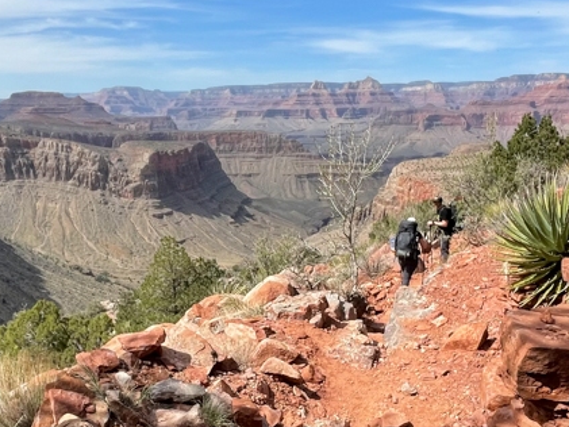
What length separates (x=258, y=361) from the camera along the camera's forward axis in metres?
7.02

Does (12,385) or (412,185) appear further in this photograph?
(412,185)

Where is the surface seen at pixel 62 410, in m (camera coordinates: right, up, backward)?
(-1.81, -1.61, -4.79)

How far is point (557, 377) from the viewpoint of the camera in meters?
3.54

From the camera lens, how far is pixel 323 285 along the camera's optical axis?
11.6 metres

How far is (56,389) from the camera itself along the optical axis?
4.99 metres

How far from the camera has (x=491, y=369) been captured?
15.4 ft

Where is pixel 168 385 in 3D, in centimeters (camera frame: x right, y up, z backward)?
(-111, -165, -562)

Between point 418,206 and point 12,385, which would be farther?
point 418,206

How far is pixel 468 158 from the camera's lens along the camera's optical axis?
22575mm

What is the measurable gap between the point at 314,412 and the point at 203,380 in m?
1.24

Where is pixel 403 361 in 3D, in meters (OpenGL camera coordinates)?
(1.44, -1.84, -7.44)

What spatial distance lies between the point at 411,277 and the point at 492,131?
10095 mm

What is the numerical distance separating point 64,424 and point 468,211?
438 inches

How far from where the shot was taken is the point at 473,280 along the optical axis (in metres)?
8.94

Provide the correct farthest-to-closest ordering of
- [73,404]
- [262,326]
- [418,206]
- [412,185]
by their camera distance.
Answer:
[412,185] > [418,206] > [262,326] > [73,404]

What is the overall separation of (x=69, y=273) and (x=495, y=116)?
6615 centimetres

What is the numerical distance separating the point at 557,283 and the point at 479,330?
117 cm

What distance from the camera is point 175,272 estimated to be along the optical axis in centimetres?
1664

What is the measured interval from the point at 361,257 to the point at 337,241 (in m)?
6.55

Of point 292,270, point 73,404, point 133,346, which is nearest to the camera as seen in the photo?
point 73,404

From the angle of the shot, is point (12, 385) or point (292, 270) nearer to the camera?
point (12, 385)

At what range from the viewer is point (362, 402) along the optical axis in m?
6.59
